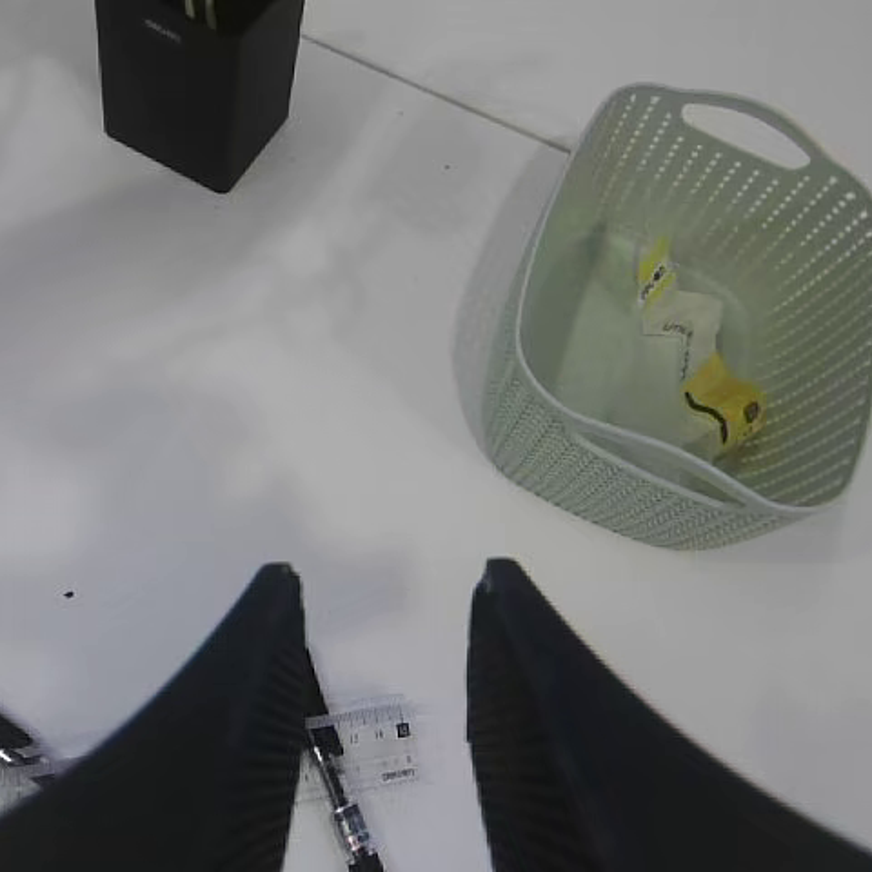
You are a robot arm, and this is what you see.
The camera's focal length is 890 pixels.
**Question:** alignment move for the black pen holder at pixel x=197, y=99? No need to be exact.
**Answer:** left 8 centimetres / up 3 centimetres

**Question:** Which sits nearest the claw tips: the ruler at pixel x=378, y=731 or the basket at pixel x=785, y=244?
**Answer:** the ruler

**Question:** What's the remaining forward stroke to the black pen holder at pixel x=197, y=99? No need to be exact.
**Answer:** ~34 centimetres

